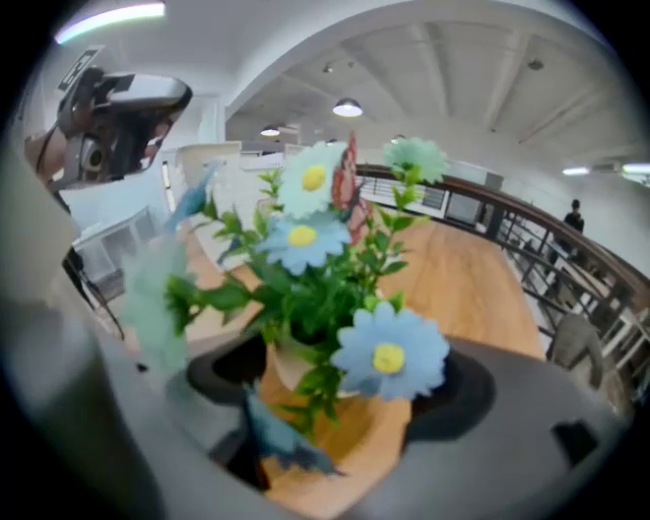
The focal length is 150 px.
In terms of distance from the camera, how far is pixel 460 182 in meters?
0.570
